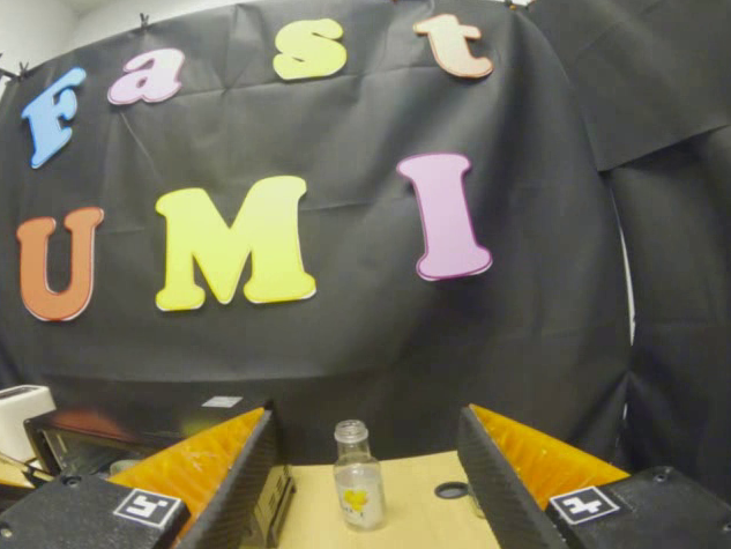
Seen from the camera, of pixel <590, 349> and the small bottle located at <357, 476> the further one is pixel <590, 349>.
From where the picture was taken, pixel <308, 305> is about 73.9 cm away.
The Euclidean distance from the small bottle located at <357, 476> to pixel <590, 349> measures 62.4 cm.
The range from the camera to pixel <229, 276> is 73.8 cm.
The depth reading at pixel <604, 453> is 71.2 cm.
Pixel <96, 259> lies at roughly 70.7 cm from the camera.
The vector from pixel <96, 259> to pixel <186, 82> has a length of 55.2 cm.
